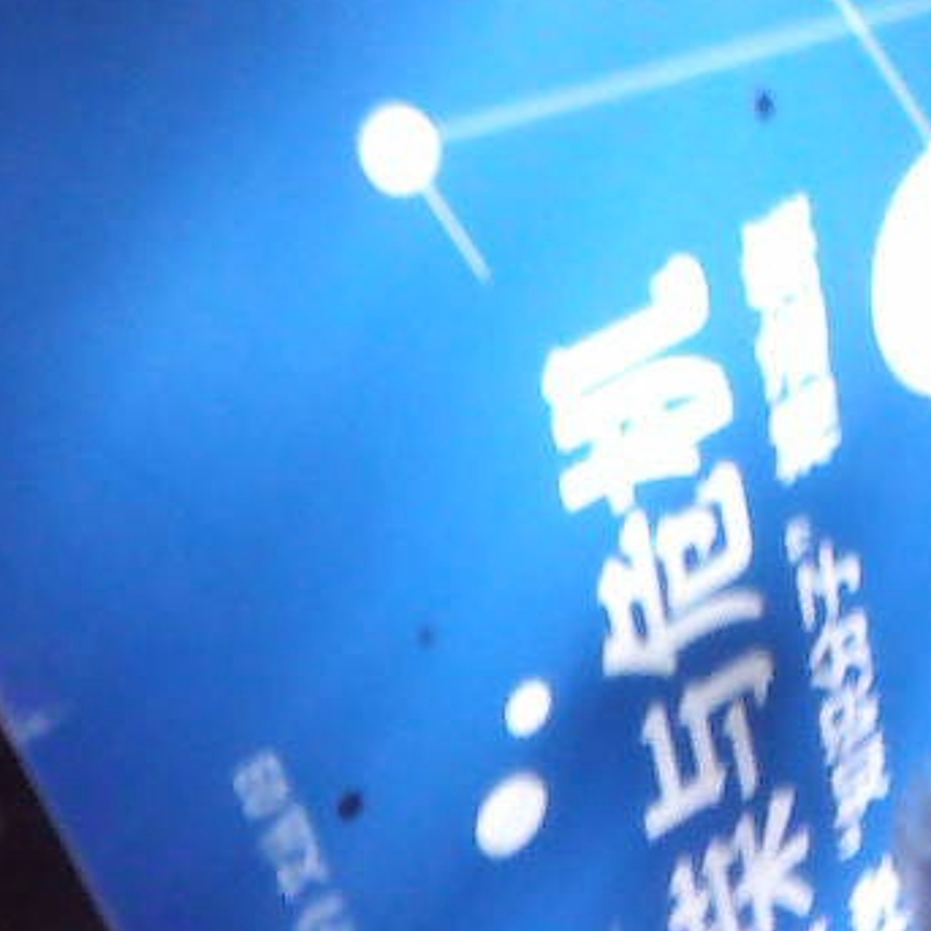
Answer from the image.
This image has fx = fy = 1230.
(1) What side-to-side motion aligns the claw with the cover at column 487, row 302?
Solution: Something like 0.4 cm to the right.
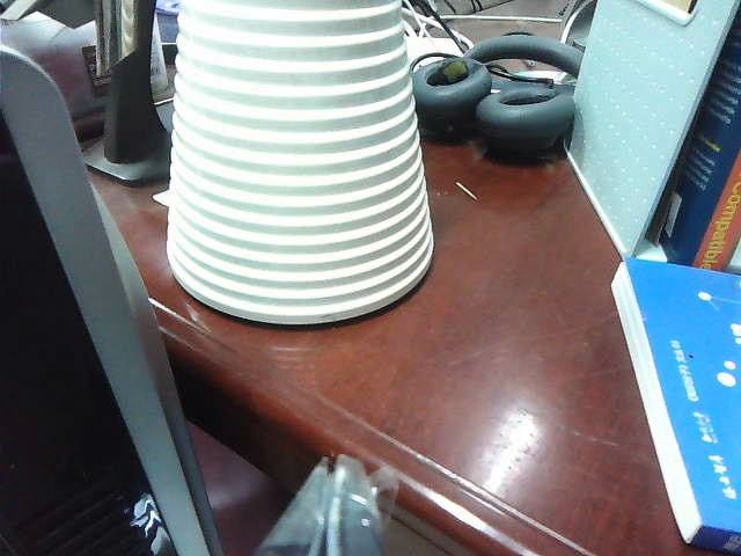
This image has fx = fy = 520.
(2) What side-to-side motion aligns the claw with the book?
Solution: Something like 15.1 cm to the right.
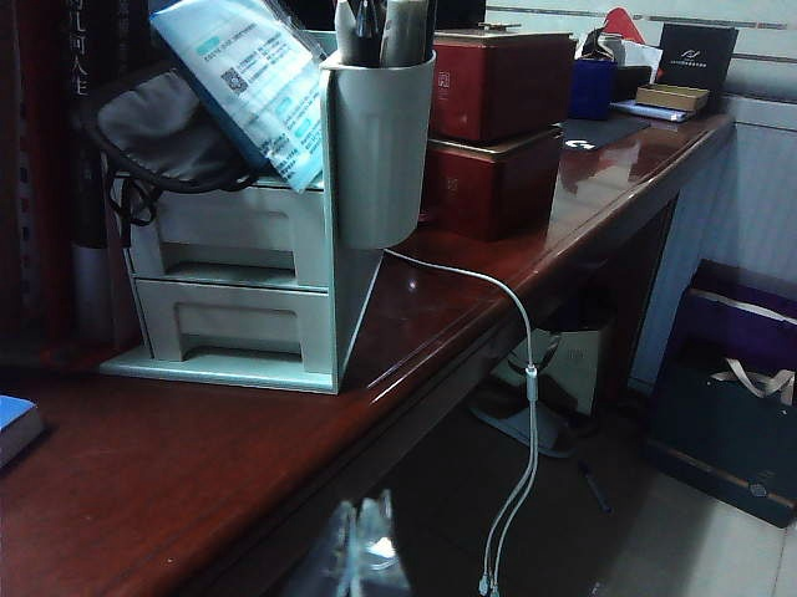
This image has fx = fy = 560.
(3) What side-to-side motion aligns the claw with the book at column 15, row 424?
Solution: Something like 19.7 cm to the left.
